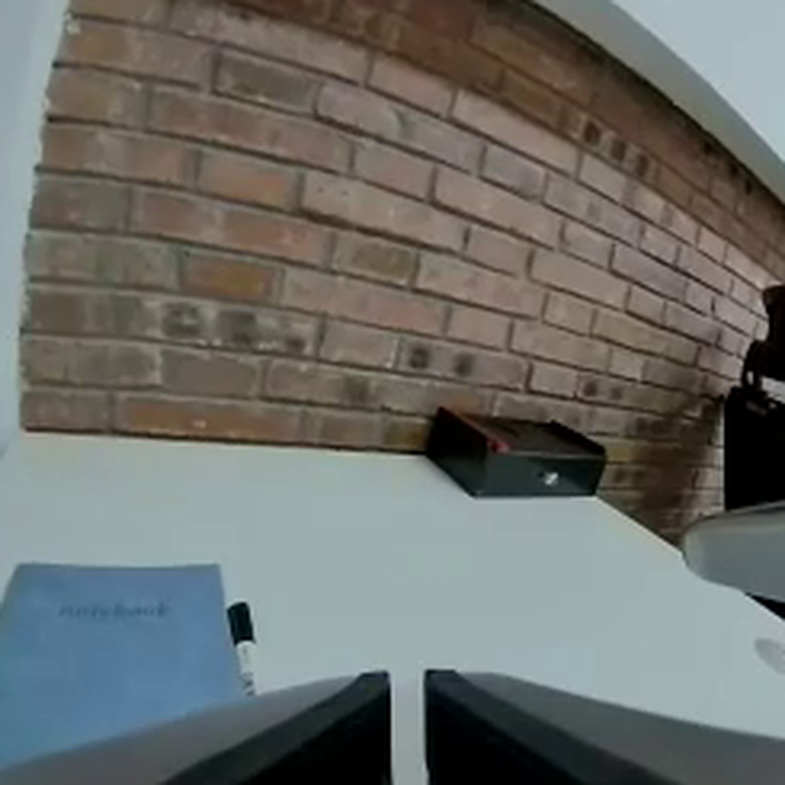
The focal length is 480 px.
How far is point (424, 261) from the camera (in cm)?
64.1
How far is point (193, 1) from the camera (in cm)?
41.0
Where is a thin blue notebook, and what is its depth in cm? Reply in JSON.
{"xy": [94, 655], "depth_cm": 23.9}
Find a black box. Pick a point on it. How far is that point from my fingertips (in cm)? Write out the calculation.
Where the fingertips would meet: pixel (431, 657), depth ≈ 11.0 cm
Black box: pixel (495, 456), depth ≈ 61.4 cm
Ahead = object depth - fingertip depth = 61.4 - 11.0 = 50.4 cm
Right of the fingertips ≈ 11.6 cm
Down from the fingertips ≈ -2.5 cm
Distance = √(ahead² + right² + down²) = √(50.4² + 11.6² + (-2.5)²) = 51.8 cm
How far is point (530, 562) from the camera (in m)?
0.495
